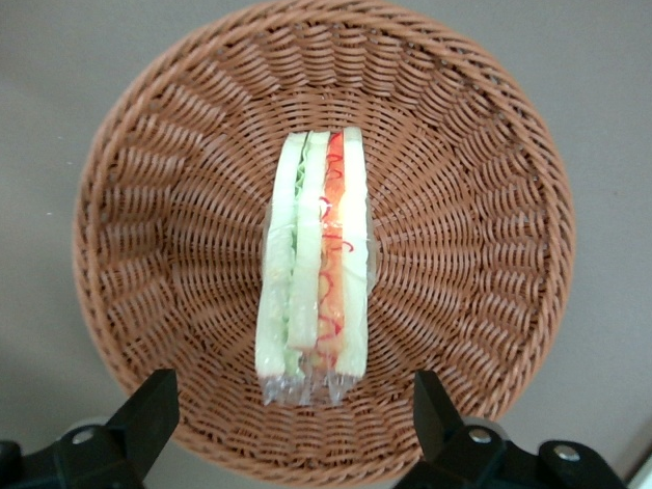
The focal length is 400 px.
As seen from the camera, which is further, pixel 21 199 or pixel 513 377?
pixel 21 199

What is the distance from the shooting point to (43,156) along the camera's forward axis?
27.3 centimetres

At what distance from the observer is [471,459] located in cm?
9.4

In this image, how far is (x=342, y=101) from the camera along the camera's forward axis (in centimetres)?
26.0

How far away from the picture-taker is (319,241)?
19.5 cm

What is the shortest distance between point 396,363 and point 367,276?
125mm

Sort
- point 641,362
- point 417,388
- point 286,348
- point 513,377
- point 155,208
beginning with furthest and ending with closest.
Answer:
point 641,362 > point 155,208 > point 513,377 > point 286,348 > point 417,388

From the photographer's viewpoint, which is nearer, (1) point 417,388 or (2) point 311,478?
(1) point 417,388

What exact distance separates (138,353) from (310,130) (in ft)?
0.58

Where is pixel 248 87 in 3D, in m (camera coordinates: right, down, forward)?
(-0.048, -0.097, 0.249)

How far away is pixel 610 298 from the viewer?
0.30 m

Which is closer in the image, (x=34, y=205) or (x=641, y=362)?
(x=34, y=205)

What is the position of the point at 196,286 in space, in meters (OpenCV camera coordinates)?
(-0.089, 0.029, 0.277)

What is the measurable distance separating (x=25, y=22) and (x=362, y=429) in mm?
346

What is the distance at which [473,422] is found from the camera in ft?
0.77

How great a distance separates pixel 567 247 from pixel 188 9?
10.95 inches

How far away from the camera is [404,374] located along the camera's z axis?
0.29 meters

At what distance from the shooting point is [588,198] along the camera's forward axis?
288 millimetres

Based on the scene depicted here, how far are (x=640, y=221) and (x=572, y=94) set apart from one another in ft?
0.35

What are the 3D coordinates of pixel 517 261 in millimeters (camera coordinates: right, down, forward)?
(121, 11, 254)

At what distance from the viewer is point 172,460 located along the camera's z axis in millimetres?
310

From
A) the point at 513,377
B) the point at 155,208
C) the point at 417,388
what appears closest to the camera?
the point at 417,388

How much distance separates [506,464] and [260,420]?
20.9 centimetres
